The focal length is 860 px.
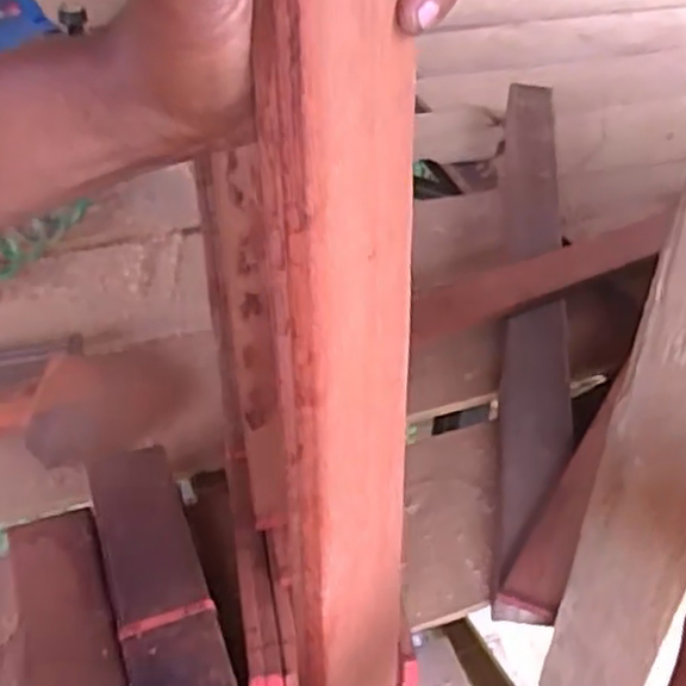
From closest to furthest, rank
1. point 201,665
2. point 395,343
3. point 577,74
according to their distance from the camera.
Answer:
1. point 395,343
2. point 201,665
3. point 577,74

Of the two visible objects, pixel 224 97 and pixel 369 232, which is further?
pixel 369 232

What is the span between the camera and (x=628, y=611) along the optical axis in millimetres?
516

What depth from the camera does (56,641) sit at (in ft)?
2.122

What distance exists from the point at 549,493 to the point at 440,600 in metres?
0.137

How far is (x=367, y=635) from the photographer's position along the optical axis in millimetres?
408

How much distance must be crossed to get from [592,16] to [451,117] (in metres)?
0.595

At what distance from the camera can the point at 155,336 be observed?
3.214ft

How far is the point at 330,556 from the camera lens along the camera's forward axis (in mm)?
347

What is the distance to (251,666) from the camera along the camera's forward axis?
0.611 metres

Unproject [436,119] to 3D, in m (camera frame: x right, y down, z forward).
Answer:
(0.151, -0.354, 1.365)

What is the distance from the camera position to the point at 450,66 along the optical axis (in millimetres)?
1549

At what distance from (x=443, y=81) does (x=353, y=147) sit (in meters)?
1.305

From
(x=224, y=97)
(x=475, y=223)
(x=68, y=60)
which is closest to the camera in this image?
(x=224, y=97)

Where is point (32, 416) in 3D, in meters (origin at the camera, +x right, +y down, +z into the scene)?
(-0.290, 0.070, 0.858)

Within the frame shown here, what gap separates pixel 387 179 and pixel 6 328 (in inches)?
30.50

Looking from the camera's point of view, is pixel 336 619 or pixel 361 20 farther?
pixel 336 619

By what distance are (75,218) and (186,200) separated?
138 millimetres

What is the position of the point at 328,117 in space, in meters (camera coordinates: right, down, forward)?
(-0.004, -0.067, 0.259)

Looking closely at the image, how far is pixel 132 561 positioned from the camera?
694 millimetres

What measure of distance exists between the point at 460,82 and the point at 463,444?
2.830 feet

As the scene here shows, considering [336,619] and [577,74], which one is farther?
[577,74]

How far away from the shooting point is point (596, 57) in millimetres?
1624
